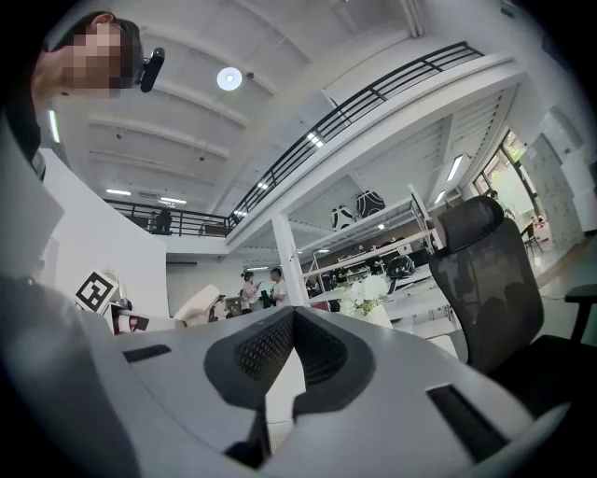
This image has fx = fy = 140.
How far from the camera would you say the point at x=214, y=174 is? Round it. 221 in.
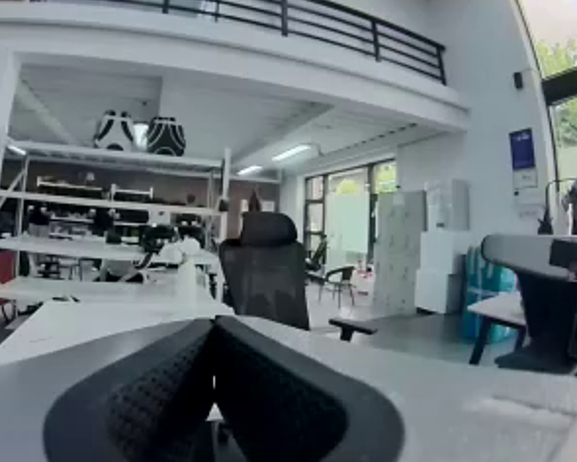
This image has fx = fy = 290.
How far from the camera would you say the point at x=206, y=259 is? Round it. 99 in.
